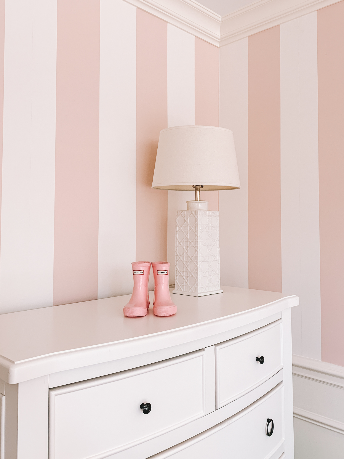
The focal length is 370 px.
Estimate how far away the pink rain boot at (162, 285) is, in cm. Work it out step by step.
Endpoints: (163, 261), (165, 315)
Actual size ≈ 15.8 cm
Size in pixels = sqrt((165 - 163)^2 + (315 - 261)^2) = 54 px
Distance from the camera = focal length * actual size / size in pixels = 370 * 15.8 / 54 = 108.3 cm
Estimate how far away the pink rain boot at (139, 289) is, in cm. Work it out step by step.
Endpoints: (138, 261), (136, 316)
Actual size ≈ 15.5 cm
Size in pixels = sqrt((138 - 136)^2 + (316 - 261)^2) = 55 px
Distance from the camera = focal length * actual size / size in pixels = 370 * 15.5 / 55 = 104.3 cm
